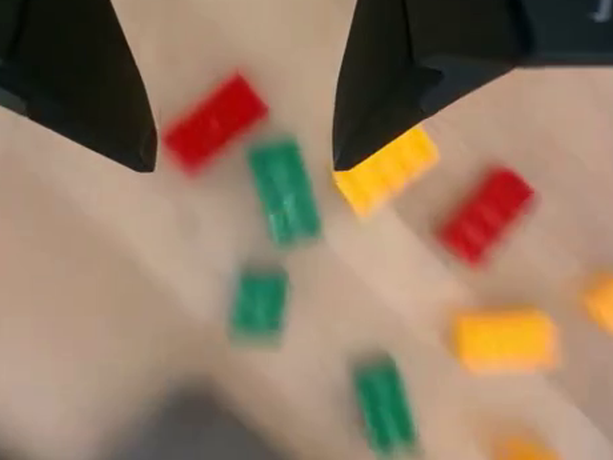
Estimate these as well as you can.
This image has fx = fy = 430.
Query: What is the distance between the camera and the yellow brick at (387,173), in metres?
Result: 0.263 m
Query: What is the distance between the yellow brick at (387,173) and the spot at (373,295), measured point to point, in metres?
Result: 0.082 m
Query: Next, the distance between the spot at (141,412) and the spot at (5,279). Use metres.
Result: 0.118 m
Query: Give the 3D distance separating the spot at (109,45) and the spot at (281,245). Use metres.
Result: 0.202 m
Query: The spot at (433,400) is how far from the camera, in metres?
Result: 0.307 m
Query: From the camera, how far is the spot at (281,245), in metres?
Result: 0.277 m
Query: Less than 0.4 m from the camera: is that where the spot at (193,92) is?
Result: yes
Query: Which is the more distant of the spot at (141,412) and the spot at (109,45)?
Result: the spot at (141,412)
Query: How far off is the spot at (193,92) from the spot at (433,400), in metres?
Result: 0.261 m
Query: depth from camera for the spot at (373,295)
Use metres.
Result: 0.291 m
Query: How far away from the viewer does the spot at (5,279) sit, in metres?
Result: 0.252 m
